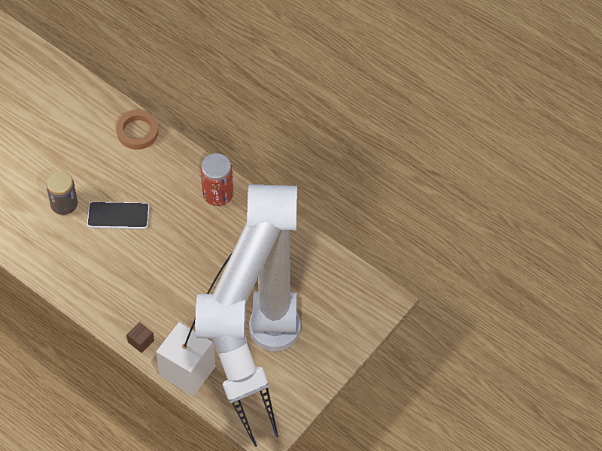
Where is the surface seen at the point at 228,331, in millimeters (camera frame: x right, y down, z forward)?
(-159, 232, 3946)

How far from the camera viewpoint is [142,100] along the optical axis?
576.2 cm

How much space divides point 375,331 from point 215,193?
55.1 cm

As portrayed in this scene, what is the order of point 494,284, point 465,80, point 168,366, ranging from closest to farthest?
1. point 168,366
2. point 494,284
3. point 465,80

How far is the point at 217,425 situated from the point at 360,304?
0.487 meters

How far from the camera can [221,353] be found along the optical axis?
3981mm

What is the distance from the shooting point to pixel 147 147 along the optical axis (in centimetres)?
480.2

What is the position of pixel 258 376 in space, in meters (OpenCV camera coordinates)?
(-0.095, 0.339, 4.017)

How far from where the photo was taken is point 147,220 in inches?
184.22

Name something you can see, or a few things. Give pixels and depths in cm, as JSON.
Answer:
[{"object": "jar", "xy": [217, 180], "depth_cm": 459.9}]

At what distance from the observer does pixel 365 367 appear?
5288 mm

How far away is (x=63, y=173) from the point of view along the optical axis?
4.626 metres

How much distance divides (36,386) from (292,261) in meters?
1.045

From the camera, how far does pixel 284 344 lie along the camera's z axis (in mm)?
4474

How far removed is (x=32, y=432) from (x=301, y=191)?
112.5 cm

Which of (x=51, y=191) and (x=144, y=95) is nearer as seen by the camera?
(x=51, y=191)

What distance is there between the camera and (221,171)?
4599mm

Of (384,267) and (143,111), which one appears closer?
(143,111)
